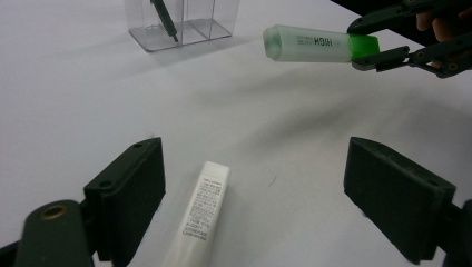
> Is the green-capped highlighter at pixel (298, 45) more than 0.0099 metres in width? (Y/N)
Y
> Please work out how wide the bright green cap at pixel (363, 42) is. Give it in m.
0.017 metres
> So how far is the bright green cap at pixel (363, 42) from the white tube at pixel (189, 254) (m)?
0.210 metres
